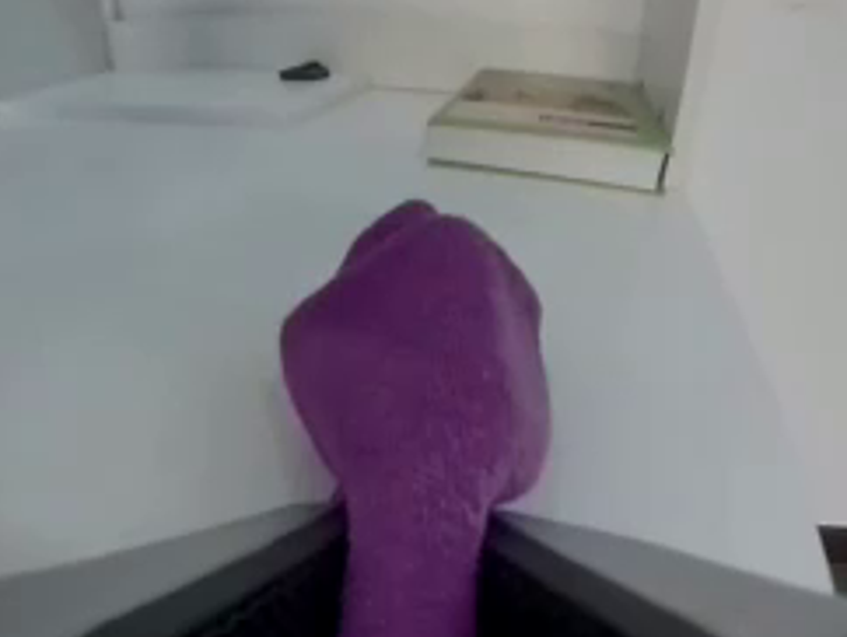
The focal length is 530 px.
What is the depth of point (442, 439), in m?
0.10
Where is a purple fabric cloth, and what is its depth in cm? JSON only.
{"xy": [418, 369], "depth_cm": 10.1}
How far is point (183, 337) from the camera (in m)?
0.19
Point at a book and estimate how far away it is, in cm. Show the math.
Pixel: (547, 127)
Edge pixels: (443, 112), (665, 141)
Size in the image = √((665 - 443)² + (141 - 112)²) = 224 px
Actual size ≈ 14.9 cm
Distance = focal length × actual size / size in the image = 530 × 14.9 / 224 = 35.3 cm
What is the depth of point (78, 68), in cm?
60.8
